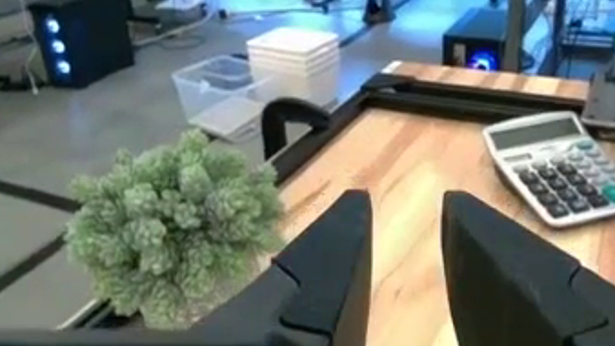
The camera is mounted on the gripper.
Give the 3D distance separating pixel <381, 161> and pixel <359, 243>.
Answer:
roughly 61.2 cm
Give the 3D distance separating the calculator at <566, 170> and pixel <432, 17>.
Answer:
roughly 392.1 cm
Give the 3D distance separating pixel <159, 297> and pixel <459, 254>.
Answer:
roughly 34.6 cm
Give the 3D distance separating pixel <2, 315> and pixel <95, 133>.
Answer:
roughly 135.6 cm
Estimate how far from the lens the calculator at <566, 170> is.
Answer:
Roughly 58.6 cm from the viewpoint.
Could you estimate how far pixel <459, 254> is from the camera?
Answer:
That's 9.1 cm.
